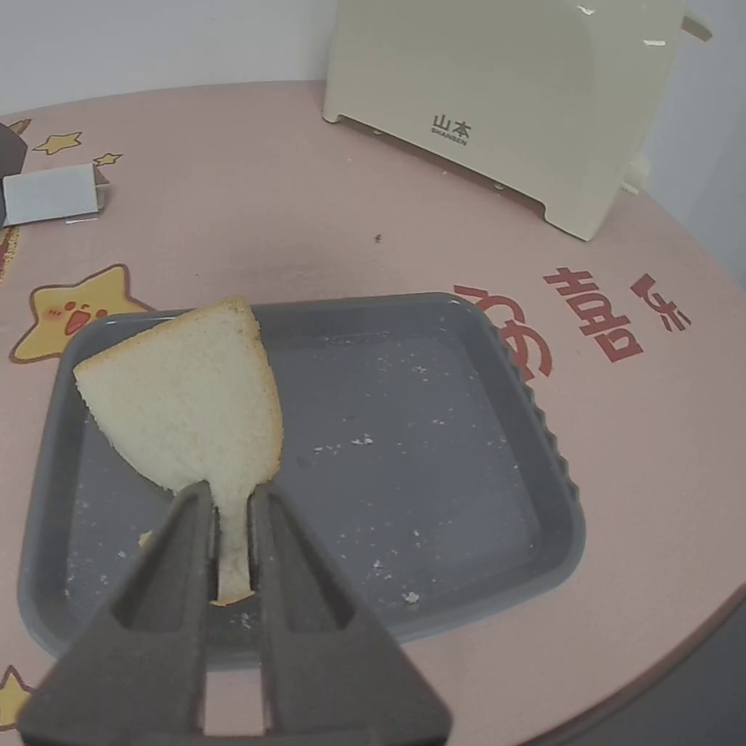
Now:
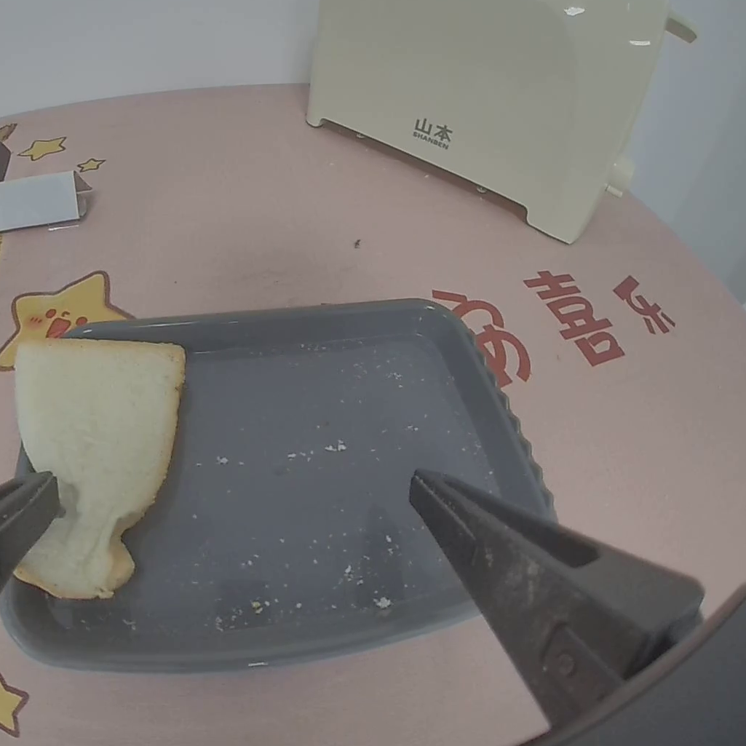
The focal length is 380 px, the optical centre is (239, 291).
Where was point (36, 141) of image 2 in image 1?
[51, 136]
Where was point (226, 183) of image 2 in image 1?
[244, 177]
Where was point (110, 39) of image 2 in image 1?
[125, 35]
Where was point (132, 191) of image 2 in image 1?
[149, 185]
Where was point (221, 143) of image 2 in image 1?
[238, 139]
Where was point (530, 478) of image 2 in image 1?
[556, 472]
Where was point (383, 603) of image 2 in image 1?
[411, 598]
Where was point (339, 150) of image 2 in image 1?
[356, 146]
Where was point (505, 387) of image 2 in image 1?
[529, 381]
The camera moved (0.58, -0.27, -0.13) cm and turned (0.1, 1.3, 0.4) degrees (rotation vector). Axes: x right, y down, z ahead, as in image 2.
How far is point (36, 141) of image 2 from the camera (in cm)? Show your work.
Match in image 1: (51, 136)
Lens distortion: too large to triangulate
Depth ≈ 29.9 cm
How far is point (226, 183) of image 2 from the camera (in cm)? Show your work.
Match in image 1: (244, 177)
Lens distortion: small
With the camera's turn undone = (244, 177) rotated by (-0.1, -1.3, -0.4) degrees = (235, 178)
Shift in x = 235 − 226 = 9 px, too small to triangulate
Depth ≈ 23.4 cm
